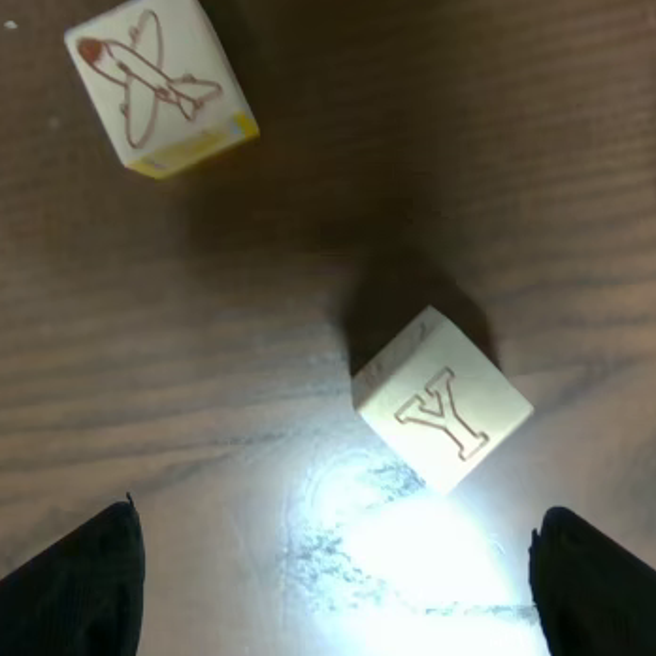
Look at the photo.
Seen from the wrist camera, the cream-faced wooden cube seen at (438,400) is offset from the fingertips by 2.3 centimeters right.
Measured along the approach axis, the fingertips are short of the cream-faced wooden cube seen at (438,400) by 4.6 centimeters.
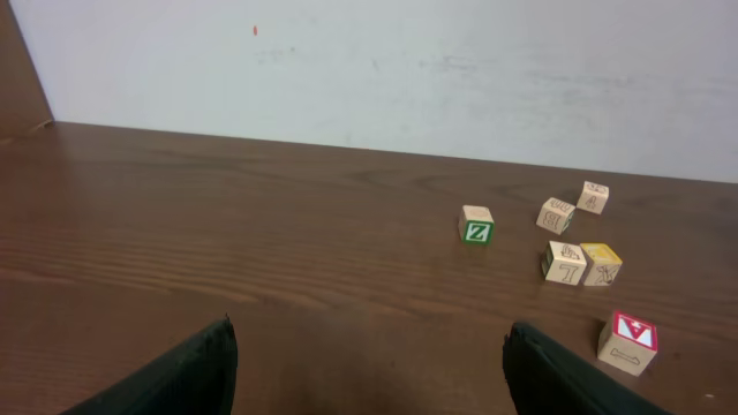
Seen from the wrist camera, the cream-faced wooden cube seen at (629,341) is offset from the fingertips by 19.1 centimeters right.
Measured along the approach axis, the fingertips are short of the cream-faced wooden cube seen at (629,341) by 13.3 centimeters.
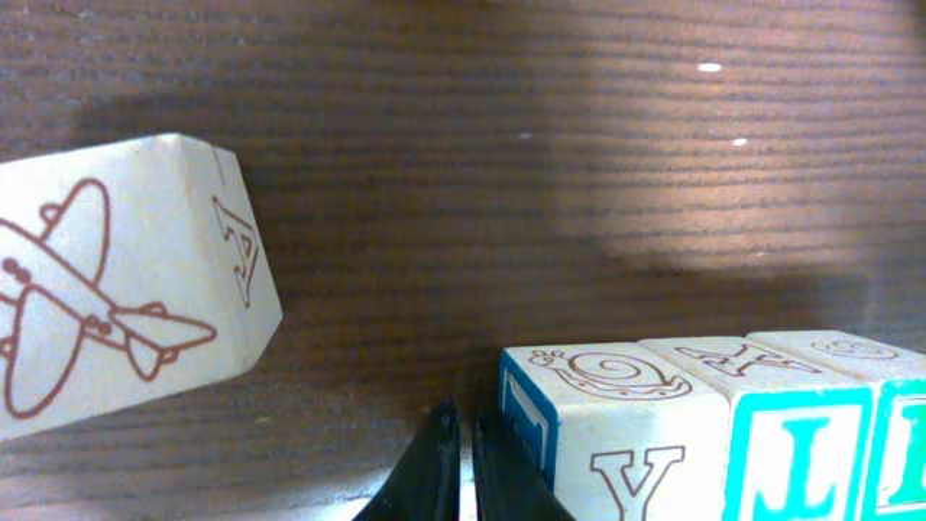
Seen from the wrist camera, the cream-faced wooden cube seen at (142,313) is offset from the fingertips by 3.7 centimeters left.
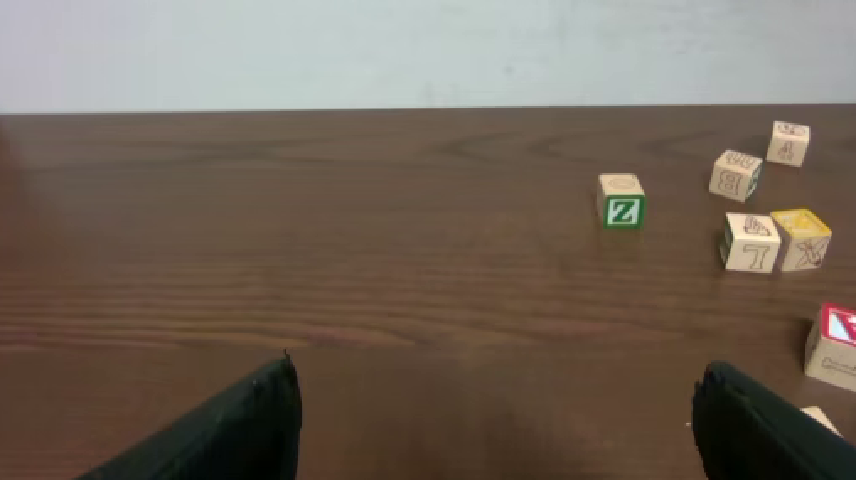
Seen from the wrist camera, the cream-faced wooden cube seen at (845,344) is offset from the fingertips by 17.8 centimeters right.
